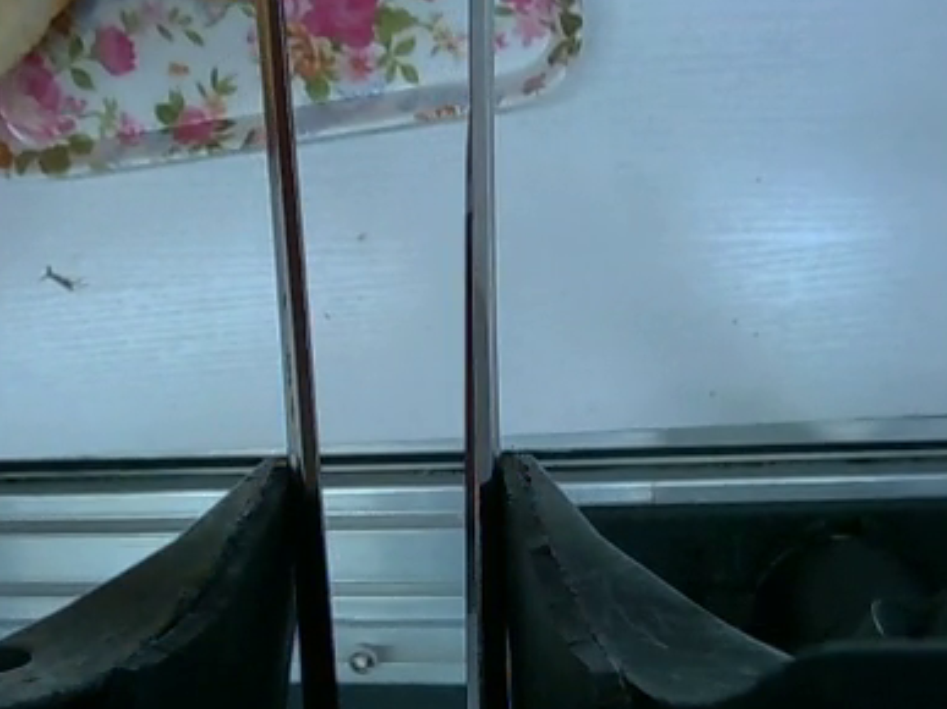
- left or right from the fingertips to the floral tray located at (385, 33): left
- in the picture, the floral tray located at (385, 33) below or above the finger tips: above
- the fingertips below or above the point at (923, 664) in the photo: above
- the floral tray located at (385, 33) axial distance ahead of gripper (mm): 199
